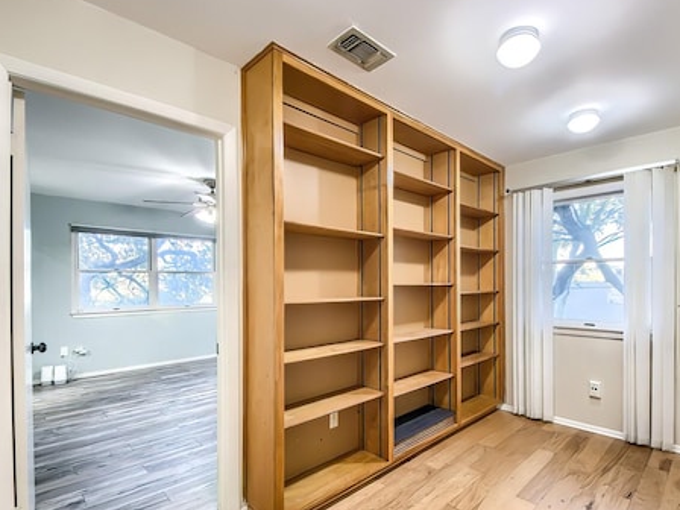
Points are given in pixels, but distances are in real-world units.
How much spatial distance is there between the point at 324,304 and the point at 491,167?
2240mm

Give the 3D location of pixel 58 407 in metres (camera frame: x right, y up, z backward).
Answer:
(-2.92, -1.63, -3.99)

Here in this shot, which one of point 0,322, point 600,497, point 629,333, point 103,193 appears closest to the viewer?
point 0,322

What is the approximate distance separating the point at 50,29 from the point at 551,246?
11.4 ft

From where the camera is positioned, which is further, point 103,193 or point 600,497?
point 103,193

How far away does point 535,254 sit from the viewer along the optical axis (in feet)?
10.1

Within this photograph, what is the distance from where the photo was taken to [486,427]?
2.91 m

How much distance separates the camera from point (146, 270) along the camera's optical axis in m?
6.07

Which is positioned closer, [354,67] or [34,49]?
[34,49]

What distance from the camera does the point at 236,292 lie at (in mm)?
2006

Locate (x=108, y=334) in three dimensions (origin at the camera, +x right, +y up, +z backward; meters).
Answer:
(-3.35, -1.21, -5.57)

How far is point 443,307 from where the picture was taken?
293 centimetres

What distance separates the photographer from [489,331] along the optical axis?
3501 mm

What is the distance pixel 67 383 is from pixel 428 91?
5.63m

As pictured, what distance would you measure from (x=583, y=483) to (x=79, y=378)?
601 cm

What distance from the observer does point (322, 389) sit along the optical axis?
232cm

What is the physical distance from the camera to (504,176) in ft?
11.7

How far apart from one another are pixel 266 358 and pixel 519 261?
8.27 ft

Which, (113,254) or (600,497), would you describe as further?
(113,254)

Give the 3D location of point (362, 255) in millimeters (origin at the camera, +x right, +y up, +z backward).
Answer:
(180, -18, -2558)

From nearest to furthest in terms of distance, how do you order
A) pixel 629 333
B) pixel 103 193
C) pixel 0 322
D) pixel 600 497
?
pixel 0 322
pixel 600 497
pixel 629 333
pixel 103 193

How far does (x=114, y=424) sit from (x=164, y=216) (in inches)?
143

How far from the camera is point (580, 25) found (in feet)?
5.24
